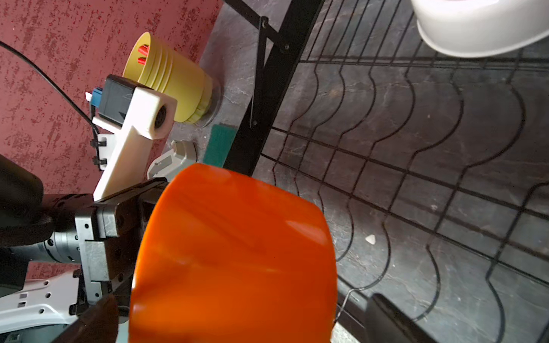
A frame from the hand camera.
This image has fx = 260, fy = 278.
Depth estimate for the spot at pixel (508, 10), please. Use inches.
The spot at pixel (508, 10) sits about 7.2 in away.
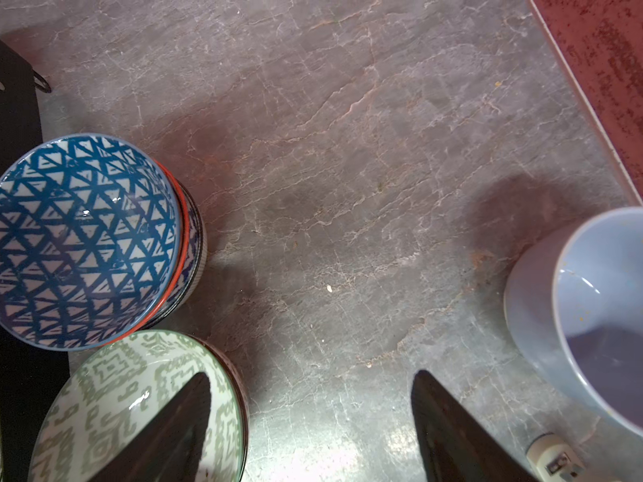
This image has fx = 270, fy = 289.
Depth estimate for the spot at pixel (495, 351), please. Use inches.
The spot at pixel (495, 351) sits about 8.9 in away.
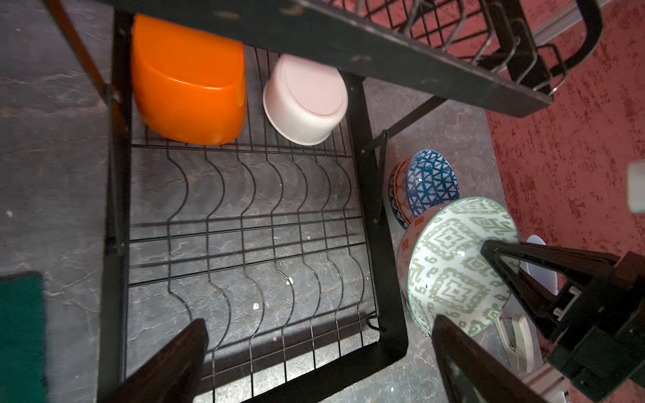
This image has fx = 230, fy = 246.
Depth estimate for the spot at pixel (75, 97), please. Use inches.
The spot at pixel (75, 97) sits about 9.2 in away.
